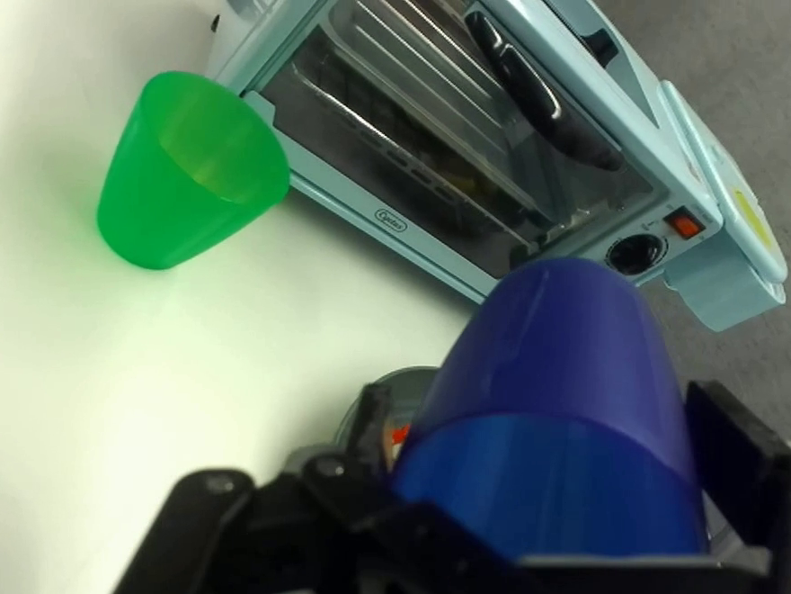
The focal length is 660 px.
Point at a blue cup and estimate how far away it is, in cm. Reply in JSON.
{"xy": [554, 405], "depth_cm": 13.1}
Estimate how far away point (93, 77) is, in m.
0.381
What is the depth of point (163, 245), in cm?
32.8
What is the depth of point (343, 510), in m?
0.104
